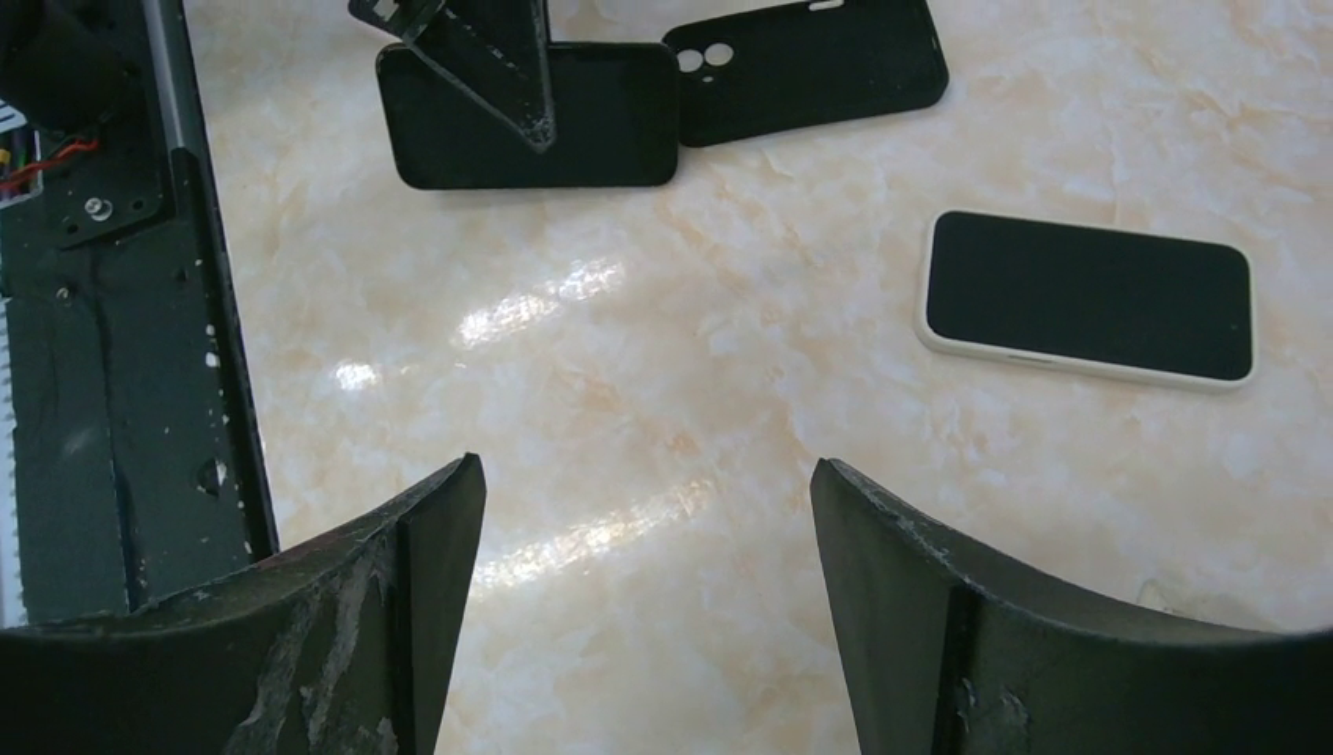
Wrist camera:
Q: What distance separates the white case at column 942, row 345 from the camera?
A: 33 cm
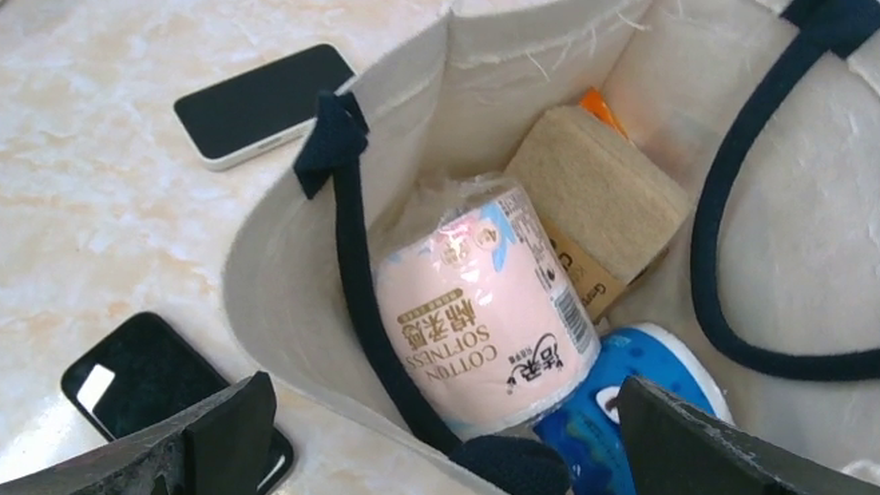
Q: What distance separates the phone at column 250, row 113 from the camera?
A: 47 cm
